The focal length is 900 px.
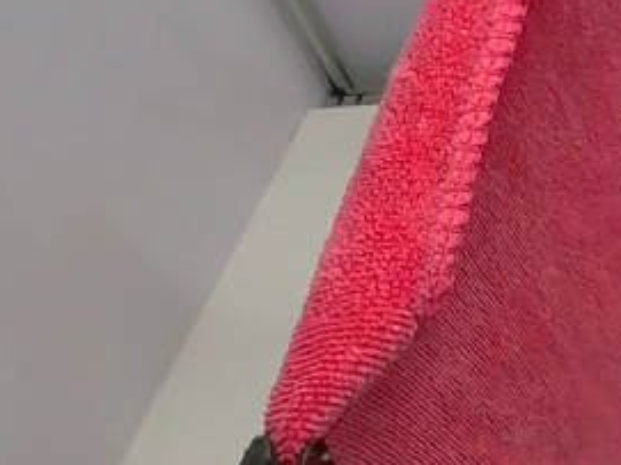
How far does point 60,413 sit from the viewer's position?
880 mm

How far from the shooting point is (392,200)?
14.8 cm

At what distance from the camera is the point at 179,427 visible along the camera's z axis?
3.072 ft

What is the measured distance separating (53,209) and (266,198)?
0.314 meters

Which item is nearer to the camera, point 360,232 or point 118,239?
point 360,232

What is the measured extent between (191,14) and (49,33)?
7.75 inches

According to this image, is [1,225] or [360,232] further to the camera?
[1,225]

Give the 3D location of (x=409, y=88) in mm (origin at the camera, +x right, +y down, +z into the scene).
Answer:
(17, -25, 161)

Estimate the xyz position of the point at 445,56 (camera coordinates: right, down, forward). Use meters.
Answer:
(0.023, -0.030, 0.161)

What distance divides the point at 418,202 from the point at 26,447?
0.791 metres

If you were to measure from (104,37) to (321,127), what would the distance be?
0.330 meters

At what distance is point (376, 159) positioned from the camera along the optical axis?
156mm

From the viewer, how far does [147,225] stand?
0.970 m

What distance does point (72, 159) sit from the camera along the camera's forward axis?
88.9cm

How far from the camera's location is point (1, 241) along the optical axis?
0.824m

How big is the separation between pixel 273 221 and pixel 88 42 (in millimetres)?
305

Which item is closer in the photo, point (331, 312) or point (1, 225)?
point (331, 312)

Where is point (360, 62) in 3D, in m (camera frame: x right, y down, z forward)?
(0.061, -0.213, 1.169)

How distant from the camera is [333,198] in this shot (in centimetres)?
105.9

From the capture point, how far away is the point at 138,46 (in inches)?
37.63

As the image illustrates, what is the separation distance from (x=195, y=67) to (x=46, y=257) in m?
0.289
